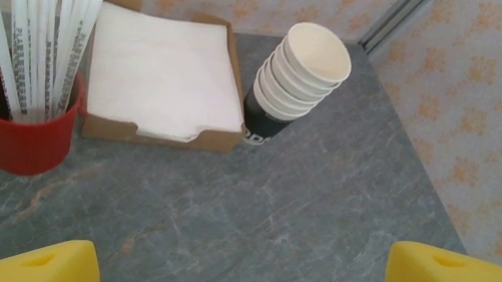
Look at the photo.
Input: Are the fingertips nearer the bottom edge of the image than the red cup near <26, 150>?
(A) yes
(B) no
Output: (A) yes
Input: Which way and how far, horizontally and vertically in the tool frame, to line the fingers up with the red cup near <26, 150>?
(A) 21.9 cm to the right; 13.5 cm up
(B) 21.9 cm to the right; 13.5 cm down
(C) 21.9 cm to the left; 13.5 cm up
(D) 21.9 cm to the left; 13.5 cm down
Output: (D) 21.9 cm to the left; 13.5 cm down
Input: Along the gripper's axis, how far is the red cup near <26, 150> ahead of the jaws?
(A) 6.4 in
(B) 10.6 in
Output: (B) 10.6 in
